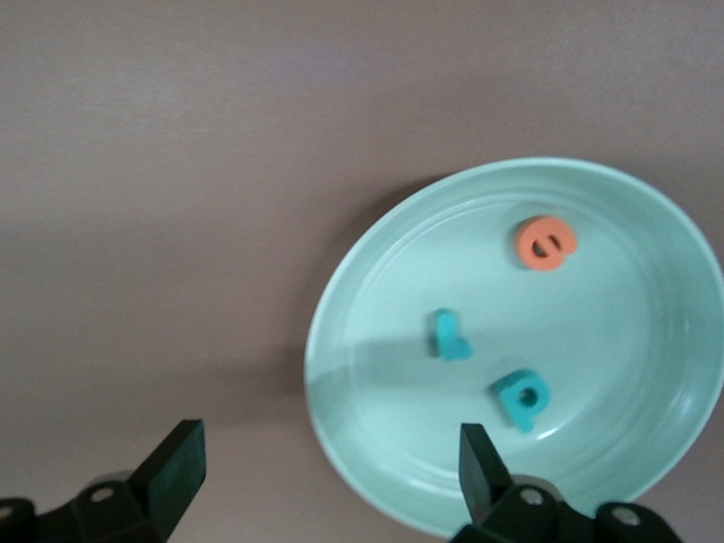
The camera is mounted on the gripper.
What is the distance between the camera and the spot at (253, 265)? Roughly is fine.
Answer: 9 inches.
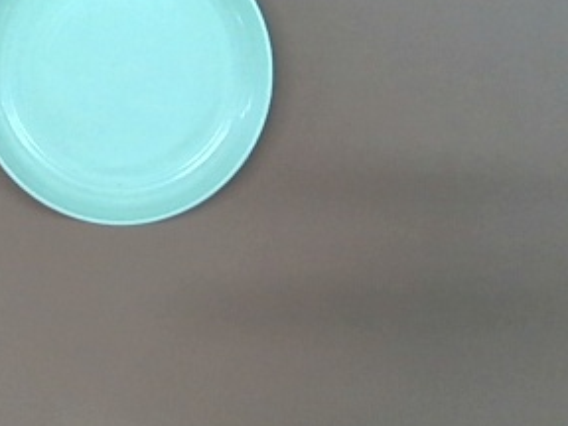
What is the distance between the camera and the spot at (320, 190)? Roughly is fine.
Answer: 22 inches.
